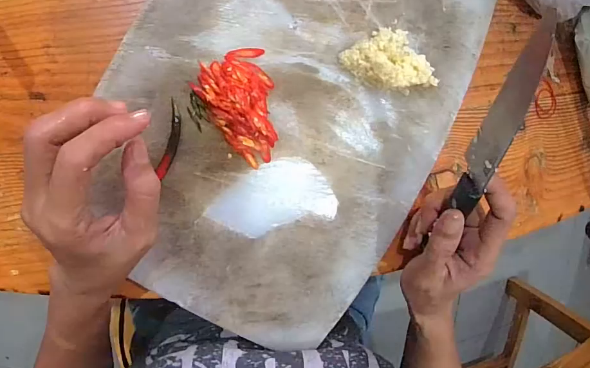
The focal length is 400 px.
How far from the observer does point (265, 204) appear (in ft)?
0.913

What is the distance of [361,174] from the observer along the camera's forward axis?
288mm

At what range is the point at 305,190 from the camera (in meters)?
0.282

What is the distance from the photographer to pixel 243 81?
250 millimetres

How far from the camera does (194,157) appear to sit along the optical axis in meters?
0.262

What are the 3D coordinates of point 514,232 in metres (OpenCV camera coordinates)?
(0.215, 0.055, 0.337)

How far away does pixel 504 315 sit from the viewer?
3.844 ft

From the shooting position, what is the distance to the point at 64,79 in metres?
0.244

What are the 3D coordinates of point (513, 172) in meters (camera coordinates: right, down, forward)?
(0.206, 0.000, 0.328)

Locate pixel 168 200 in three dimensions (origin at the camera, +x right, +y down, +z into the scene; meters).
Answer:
(-0.087, 0.012, 0.265)

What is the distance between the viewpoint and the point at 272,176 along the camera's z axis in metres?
0.275

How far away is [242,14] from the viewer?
0.828 ft
